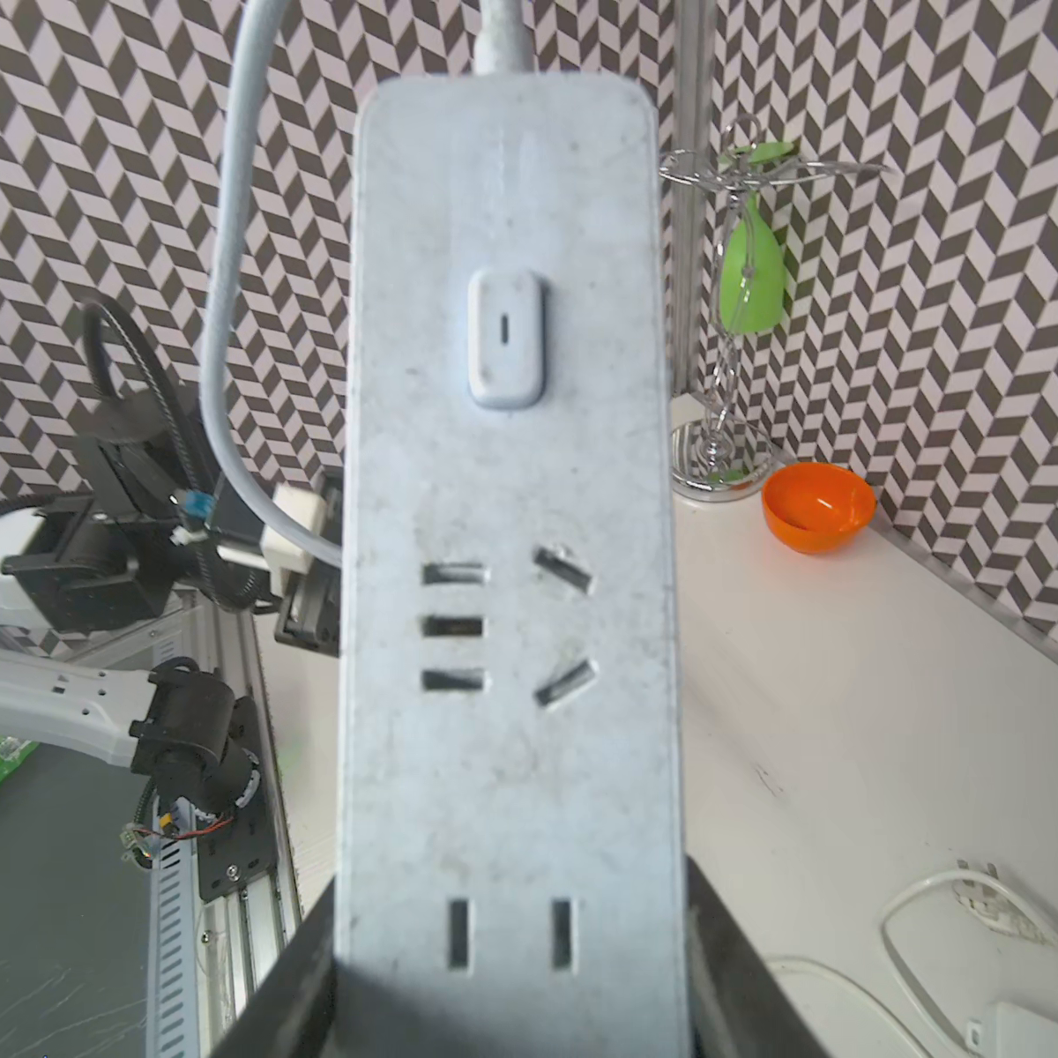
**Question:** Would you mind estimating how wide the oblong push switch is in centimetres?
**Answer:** 1.0 centimeters

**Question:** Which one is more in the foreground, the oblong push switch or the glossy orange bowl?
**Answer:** The oblong push switch

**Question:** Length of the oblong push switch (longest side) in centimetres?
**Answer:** 1.9 centimeters

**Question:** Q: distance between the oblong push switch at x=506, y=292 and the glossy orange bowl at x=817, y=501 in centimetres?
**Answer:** 72.4 centimeters

